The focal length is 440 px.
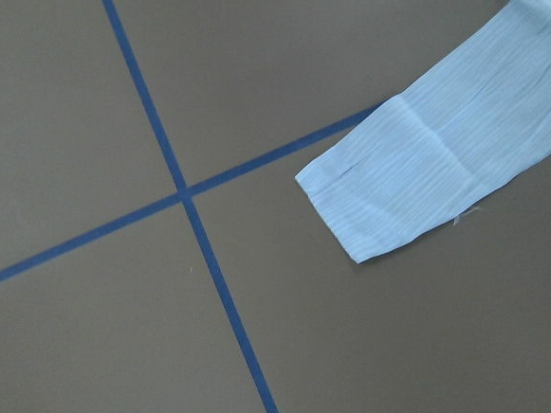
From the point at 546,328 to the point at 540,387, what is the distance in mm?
53

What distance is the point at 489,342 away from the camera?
1.287 ft

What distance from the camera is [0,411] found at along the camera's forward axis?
1.332 ft

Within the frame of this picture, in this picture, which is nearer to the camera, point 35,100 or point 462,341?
point 462,341

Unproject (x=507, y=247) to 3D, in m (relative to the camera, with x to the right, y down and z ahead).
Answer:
(0.212, 0.038, 0.401)

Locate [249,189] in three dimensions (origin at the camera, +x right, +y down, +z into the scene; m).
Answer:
(-0.024, -0.016, 0.420)

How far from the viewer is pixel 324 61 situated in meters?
0.432

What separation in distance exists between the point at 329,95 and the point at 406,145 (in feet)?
0.287

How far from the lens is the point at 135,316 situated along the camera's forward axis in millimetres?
411

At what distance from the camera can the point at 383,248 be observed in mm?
404

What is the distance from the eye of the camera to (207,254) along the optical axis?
0.415 metres

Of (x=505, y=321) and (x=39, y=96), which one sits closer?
(x=505, y=321)

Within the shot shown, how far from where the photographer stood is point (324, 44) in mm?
434

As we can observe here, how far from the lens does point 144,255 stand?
417mm

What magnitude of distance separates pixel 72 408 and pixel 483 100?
1.575 feet

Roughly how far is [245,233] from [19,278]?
220 millimetres

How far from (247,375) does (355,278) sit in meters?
0.133

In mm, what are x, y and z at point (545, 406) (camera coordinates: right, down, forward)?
(238, 177, 382)

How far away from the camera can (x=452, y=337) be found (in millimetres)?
395

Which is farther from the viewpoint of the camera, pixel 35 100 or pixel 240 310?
pixel 35 100

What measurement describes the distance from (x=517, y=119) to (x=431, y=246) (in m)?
0.145
